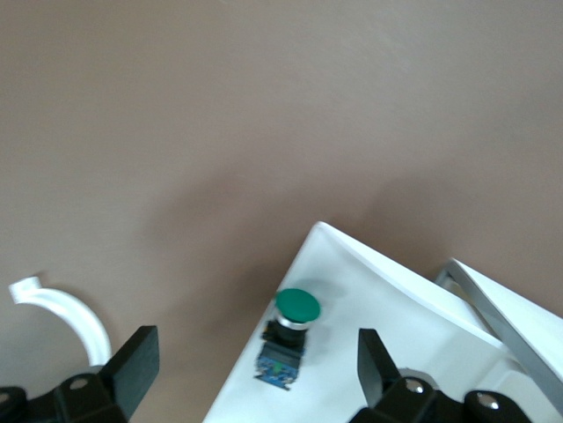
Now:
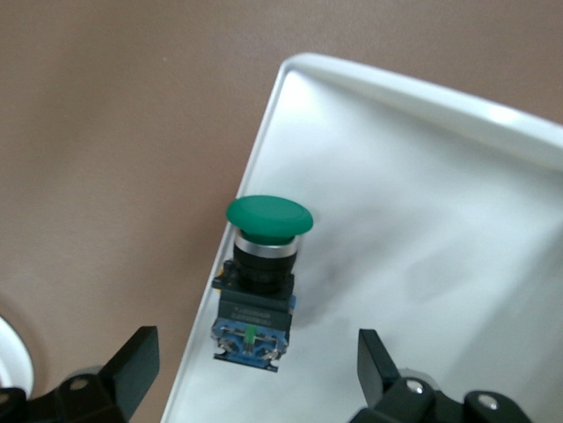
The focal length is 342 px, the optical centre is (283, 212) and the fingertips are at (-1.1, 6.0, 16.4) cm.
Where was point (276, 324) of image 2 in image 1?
[292, 364]
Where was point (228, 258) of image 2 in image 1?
[270, 321]
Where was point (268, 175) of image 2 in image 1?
[301, 278]
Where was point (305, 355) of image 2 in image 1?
[308, 382]
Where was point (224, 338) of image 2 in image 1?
[261, 367]
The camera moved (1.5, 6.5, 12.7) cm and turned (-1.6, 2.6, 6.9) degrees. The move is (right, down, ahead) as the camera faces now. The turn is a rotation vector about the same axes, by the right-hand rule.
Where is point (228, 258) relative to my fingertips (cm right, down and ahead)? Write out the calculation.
Same point in image 1: (270, 321)
Lens distortion: small
Corrected for the turn = (270, 321) rotated by (1.6, -2.6, -6.9) degrees = (267, 312)
Disparity in y = 312 - 258 = 54 px
Pixels from centre = 312 - 212 = 100 px
Depth = (focal length * move down - pixels from centre * move ahead) / disparity = (342 * 6.5 - 100 * 12.7) / 54 = (2223 - 1270) / 54 = 953 / 54 = 17.6 cm
Right of the camera = (x - centre x) * depth / focal length = (228 - 283) * 17.6 / 342 = -2.8 cm
Down from the camera = (y - centre y) * depth / focal length = (258 - 212) * 17.6 / 342 = 2.4 cm
Offset = (right, down, depth) - fingertips = (-2.8, 2.4, 17.6) - (-1.1, 6.0, 16.4) = (-1.7, -3.6, 1.2) cm
Would the fingertips close on that exact spot? no
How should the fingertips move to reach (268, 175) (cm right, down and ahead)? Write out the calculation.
Same point in image 1: (301, 278)
Lens distortion: small
Corrected for the turn = (301, 278) rotated by (1.6, -2.6, -6.9) degrees = (293, 266)
Disparity in y = 266 - 175 = 91 px
Pixels from centre = 266 - 212 = 54 px
Depth = (focal length * move down - pixels from centre * move ahead) / disparity = (342 * 6.5 - 54 * 12.7) / 91 = (2223 - 685.8) / 91 = 1537.2 / 91 = 16.9 cm
Right of the camera = (x - centre x) * depth / focal length = (268 - 283) * 16.9 / 342 = -0.7 cm
Down from the camera = (y - centre y) * depth / focal length = (175 - 212) * 16.9 / 342 = -1.8 cm
Offset = (right, down, depth) - fingertips = (-0.7, -1.8, 16.9) - (-1.1, 6.0, 16.4) = (0.4, -7.8, 0.5) cm
Would the fingertips close on that exact spot? no
